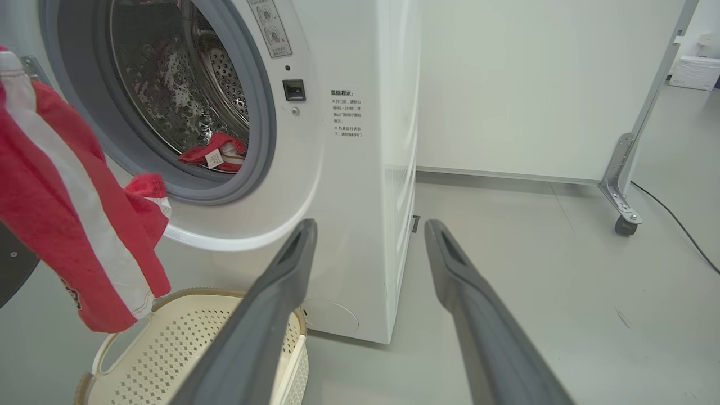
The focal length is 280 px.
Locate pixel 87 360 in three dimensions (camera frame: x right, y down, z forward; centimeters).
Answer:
(-51.8, 30.5, 50.3)

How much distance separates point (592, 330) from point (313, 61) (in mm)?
659

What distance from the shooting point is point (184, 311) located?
1.535ft

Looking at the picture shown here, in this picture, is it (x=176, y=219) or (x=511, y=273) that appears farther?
(x=511, y=273)

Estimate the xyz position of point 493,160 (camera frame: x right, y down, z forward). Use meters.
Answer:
(0.414, -0.126, 0.844)

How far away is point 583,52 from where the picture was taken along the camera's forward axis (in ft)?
2.05

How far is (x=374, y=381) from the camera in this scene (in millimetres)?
454

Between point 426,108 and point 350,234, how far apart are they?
0.59 metres

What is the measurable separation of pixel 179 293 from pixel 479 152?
2.713 feet

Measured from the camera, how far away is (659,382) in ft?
1.37

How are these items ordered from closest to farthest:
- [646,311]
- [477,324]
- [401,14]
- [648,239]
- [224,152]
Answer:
[477,324]
[401,14]
[224,152]
[646,311]
[648,239]

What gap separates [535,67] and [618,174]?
1.321ft

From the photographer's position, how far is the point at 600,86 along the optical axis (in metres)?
0.66

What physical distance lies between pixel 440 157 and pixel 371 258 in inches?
24.31

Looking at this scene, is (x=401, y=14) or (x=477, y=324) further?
(x=401, y=14)

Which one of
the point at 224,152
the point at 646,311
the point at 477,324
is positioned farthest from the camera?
the point at 646,311

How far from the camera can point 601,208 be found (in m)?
0.79

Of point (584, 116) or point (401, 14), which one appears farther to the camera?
point (584, 116)

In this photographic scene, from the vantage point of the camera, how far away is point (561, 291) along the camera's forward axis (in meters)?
0.58

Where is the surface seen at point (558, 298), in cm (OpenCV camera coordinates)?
(41.9, 20.3, 56.8)

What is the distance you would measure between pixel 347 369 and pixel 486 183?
742 millimetres

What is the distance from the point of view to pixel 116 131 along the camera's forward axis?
39.1 cm

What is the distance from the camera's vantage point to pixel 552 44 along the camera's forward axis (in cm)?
63.2
